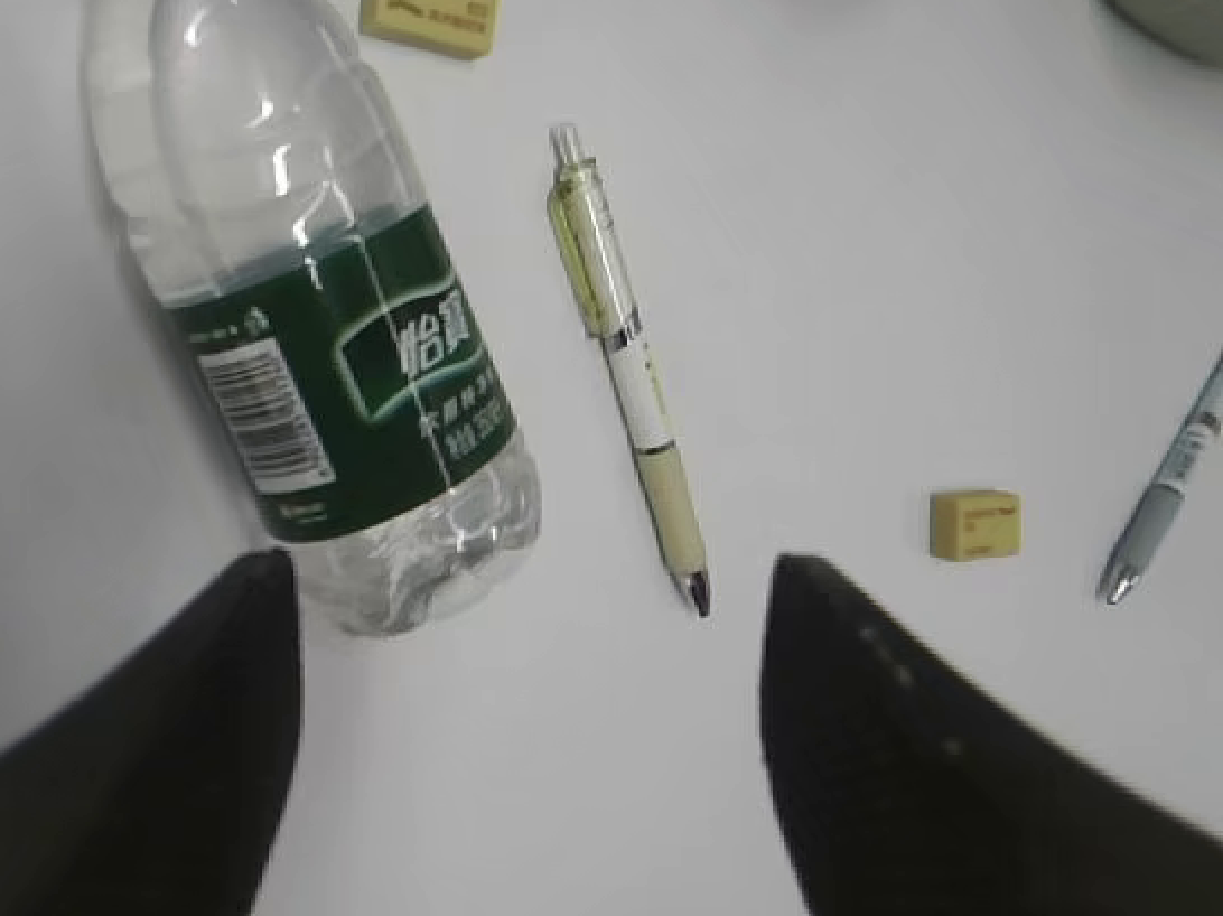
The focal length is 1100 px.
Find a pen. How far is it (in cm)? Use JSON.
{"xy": [583, 220], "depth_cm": 29.1}
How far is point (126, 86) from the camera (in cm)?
21.2
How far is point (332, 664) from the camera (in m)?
0.267
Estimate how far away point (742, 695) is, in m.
0.335
